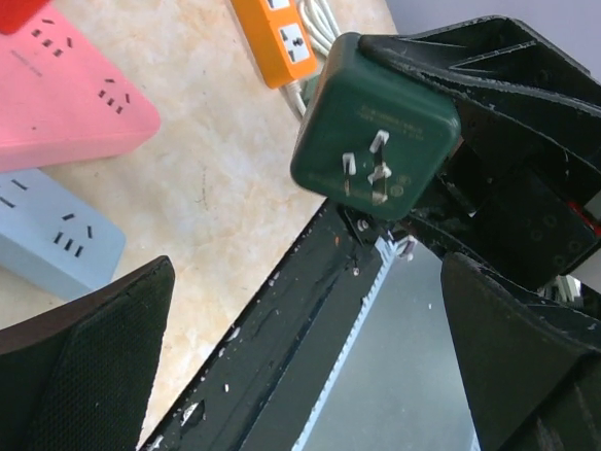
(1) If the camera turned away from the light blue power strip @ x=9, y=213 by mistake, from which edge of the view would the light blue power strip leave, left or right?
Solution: Left.
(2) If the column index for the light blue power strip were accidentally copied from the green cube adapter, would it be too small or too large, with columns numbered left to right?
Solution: Too large.
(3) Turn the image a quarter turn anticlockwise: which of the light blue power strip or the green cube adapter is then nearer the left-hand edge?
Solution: The green cube adapter.
